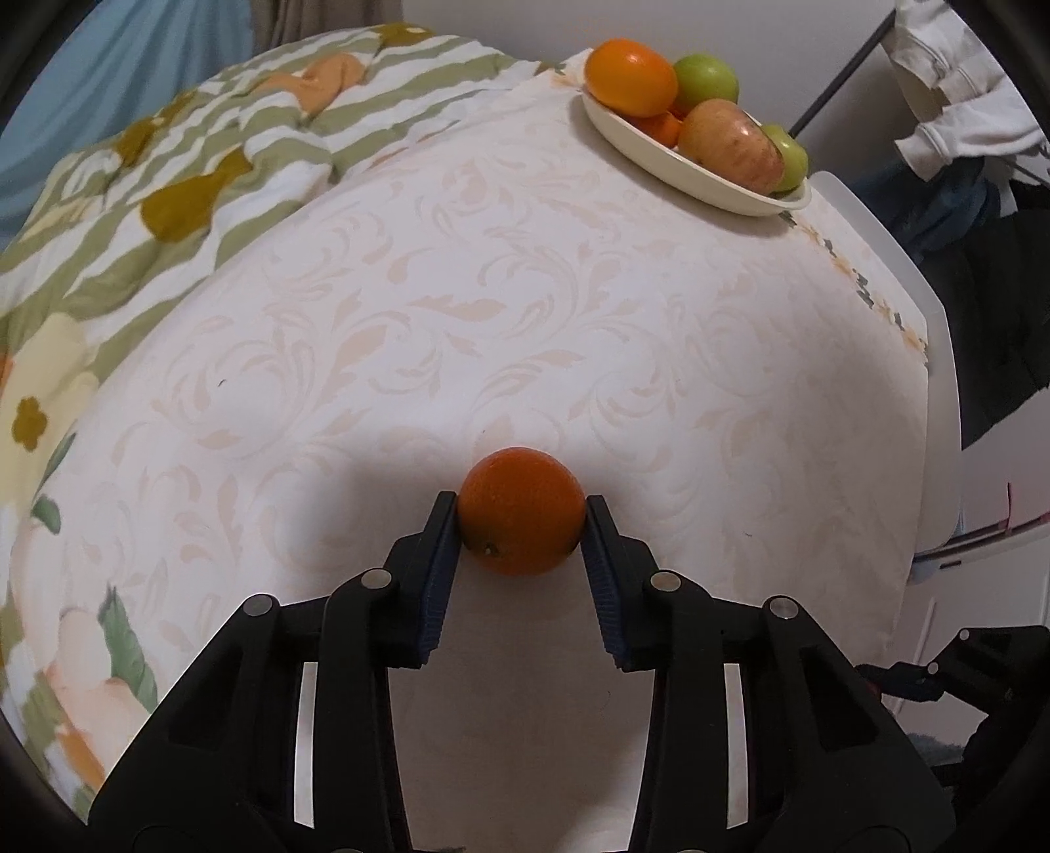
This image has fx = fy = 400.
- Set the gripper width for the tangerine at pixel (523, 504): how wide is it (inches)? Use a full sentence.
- A gripper closing on the tangerine at pixel (523, 504) needs an opening of about 1.3 in.
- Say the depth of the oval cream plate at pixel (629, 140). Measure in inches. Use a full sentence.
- Along the camera's viewing axis, the oval cream plate at pixel (629, 140) is 7.9 in out.
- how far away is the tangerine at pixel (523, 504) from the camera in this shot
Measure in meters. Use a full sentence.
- The tangerine at pixel (523, 504) appears at a camera distance of 0.097 m.
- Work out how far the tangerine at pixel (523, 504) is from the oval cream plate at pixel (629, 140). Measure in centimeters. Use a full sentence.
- The actual distance between the tangerine at pixel (523, 504) and the oval cream plate at pixel (629, 140) is close to 21.8 cm.
